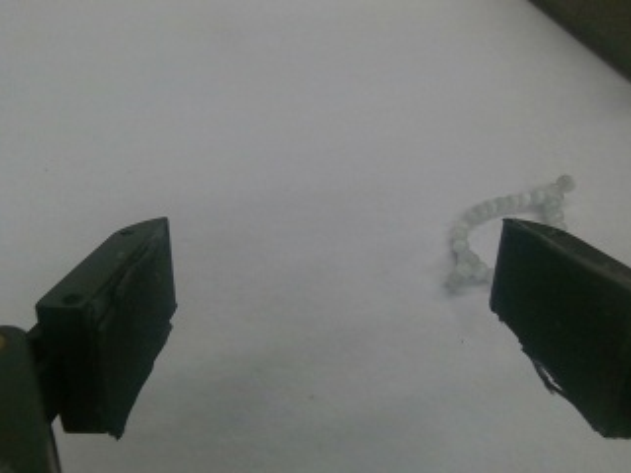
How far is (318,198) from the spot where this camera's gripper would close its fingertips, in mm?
72

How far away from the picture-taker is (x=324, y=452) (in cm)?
12.2

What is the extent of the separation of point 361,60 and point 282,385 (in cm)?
19.5

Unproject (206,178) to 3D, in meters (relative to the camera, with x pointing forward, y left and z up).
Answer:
(0.182, 0.047, 0.025)

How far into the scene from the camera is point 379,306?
6.03 inches

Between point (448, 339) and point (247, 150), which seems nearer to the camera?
point (448, 339)

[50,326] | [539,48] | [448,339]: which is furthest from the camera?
[539,48]

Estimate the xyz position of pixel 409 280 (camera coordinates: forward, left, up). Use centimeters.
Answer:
(16.2, -3.4, -1.7)

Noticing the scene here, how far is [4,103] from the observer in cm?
19.7

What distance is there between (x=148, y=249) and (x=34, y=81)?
0.188 m

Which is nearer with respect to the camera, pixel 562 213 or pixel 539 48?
pixel 562 213

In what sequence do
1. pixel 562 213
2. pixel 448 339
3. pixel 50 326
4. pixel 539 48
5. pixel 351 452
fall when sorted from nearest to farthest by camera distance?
1. pixel 50 326
2. pixel 351 452
3. pixel 448 339
4. pixel 562 213
5. pixel 539 48

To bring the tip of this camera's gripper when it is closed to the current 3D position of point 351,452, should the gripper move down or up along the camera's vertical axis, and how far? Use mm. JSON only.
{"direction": "down", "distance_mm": 60}

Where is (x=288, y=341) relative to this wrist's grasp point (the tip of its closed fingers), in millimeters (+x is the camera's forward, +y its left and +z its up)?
(29, 12, -33)

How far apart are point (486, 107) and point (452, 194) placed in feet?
0.244

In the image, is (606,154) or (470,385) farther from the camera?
(606,154)

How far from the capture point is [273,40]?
10.04 inches

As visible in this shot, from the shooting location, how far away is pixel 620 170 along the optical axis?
0.216 meters

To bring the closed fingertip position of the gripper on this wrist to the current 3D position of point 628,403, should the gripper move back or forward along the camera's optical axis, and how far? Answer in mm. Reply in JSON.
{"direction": "back", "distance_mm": 41}

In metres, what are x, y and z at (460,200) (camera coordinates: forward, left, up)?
(0.191, -0.063, 0.016)

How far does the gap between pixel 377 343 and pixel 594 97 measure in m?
0.212

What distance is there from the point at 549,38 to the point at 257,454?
0.312 meters

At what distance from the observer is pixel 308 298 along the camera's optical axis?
0.152m

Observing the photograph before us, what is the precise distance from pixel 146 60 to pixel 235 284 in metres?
0.154

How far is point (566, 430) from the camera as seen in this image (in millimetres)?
134

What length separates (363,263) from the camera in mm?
164

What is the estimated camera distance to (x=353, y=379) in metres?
0.136
